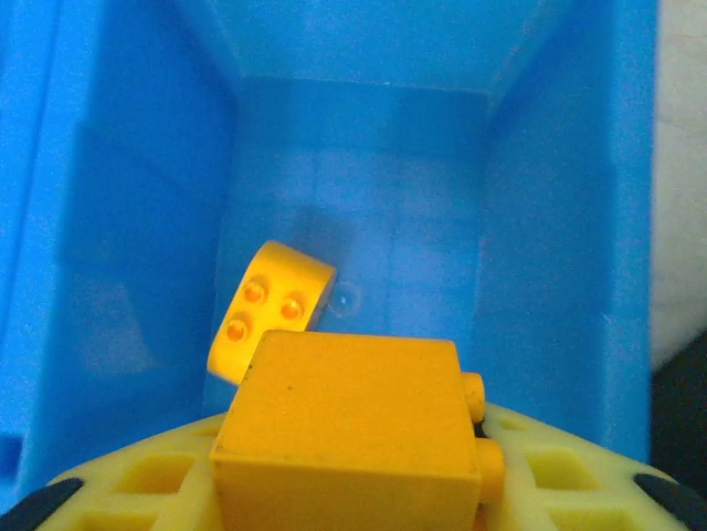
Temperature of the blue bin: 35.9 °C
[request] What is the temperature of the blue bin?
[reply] 35.9 °C
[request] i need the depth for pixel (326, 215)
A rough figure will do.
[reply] 213 millimetres
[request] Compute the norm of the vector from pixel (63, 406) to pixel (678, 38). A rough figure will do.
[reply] 312 millimetres
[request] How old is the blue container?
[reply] The photo can't show how old the blue container is.
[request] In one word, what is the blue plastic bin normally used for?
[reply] Storage
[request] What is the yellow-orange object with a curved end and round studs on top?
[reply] A toy building brick
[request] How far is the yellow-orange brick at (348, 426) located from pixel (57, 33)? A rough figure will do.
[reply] 121 millimetres
